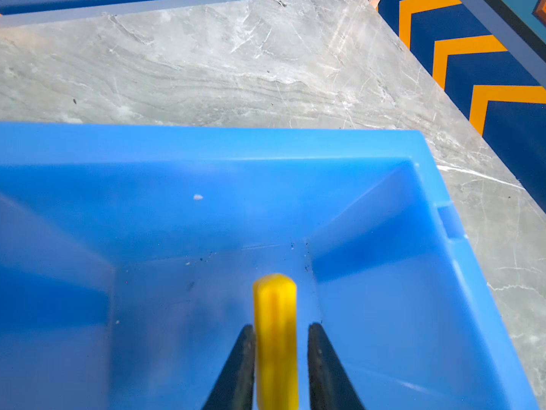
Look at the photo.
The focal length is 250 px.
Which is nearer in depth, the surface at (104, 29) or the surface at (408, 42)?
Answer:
the surface at (104, 29)
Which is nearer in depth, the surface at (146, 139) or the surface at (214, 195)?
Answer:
the surface at (146, 139)
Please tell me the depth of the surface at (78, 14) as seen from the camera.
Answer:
~22.7 cm
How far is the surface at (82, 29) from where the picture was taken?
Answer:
~21.4 cm
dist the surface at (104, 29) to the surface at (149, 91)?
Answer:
~7.0 cm
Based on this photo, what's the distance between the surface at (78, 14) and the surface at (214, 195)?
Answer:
~25.2 cm
